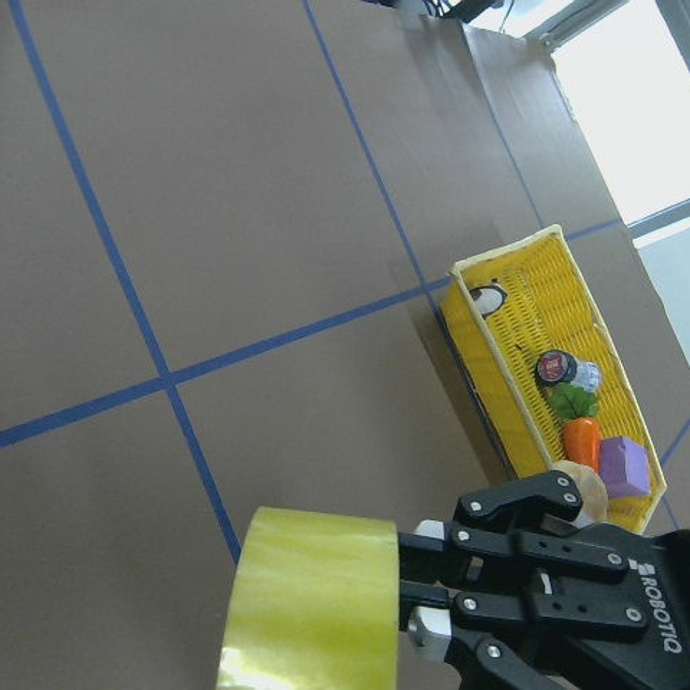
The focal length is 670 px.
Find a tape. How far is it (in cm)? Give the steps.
Location: (312, 607)
Edges: (232, 598), (397, 598)
Apparent size = 397 - 232 = 165 px
Actual size: about 5.3 cm
Distance = focal length * actual size / apparent size = 670 * 5.3 / 165 = 21.5 cm
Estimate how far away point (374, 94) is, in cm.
84.5
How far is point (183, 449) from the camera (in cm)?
49.3
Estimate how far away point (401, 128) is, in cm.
86.1
